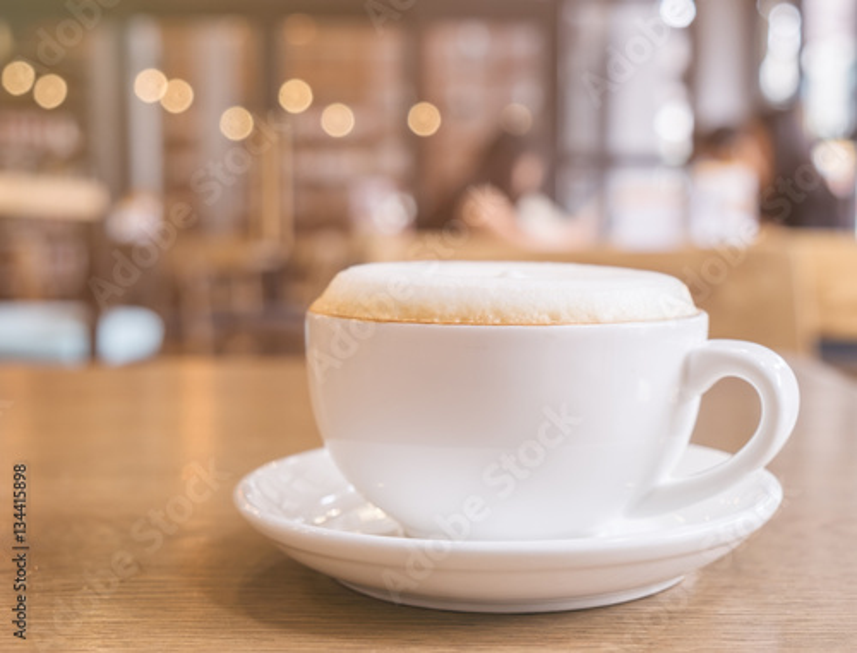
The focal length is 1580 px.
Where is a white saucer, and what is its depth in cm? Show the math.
Location: (492, 569)
Endpoints: (245, 518), (744, 539)
Span in the image = √((744 − 245)² + (539 − 518)²) = 499 px
Actual span ≈ 13.2 cm
Depth = focal length × actual span ÷ span in the image = 1580 × 13.2 ÷ 499 = 41.8 cm
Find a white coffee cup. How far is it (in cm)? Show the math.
Location: (530, 420)
Endpoints: (317, 420), (794, 420)
Span in the image = 794 − 317 = 477 px
Actual span ≈ 13.5 cm
Depth = focal length × actual span ÷ span in the image = 1580 × 13.5 ÷ 477 = 44.7 cm
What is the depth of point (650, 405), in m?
0.450
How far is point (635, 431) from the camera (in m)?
0.449
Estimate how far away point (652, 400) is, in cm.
45.0
